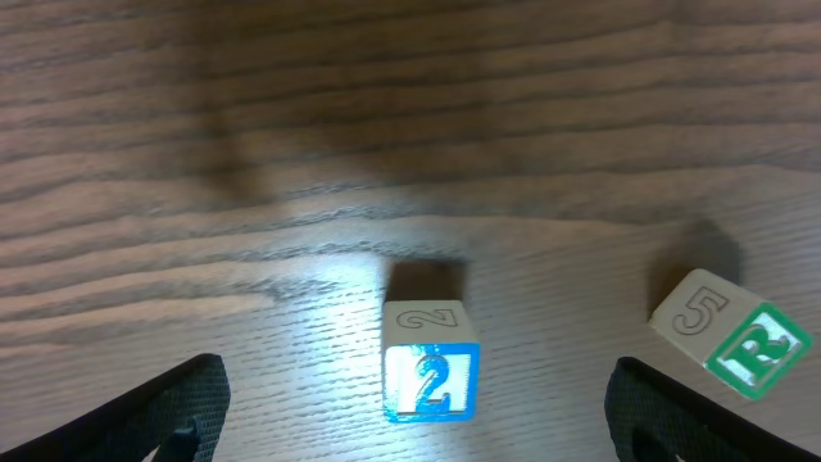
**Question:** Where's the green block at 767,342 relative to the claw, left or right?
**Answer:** To reach the green block at 767,342, the hand has to go right.

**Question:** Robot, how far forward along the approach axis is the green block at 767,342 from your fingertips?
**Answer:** Along where the gripper points, the separation between its tips and the green block at 767,342 is 3.8 centimeters.

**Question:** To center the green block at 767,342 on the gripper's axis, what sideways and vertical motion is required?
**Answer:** In the gripper's frame, pointing the fingers straight at the green block at 767,342 calls for a shift of 12.0 centimeters to the right and 2.2 centimeters down.

